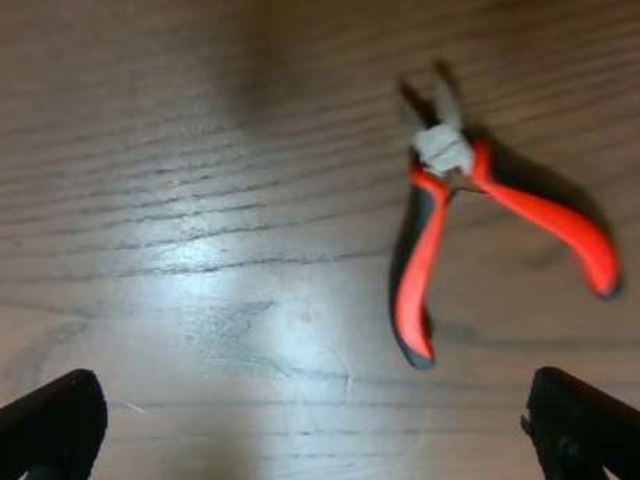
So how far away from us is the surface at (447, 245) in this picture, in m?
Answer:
0.167 m from the camera.
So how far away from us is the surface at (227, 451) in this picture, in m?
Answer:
0.214 m from the camera.
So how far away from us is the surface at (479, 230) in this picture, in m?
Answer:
0.165 m from the camera.
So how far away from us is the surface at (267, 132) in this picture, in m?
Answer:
0.148 m from the camera.
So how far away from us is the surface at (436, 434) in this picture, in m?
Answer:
0.211 m from the camera.
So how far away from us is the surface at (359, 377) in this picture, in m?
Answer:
0.195 m from the camera.
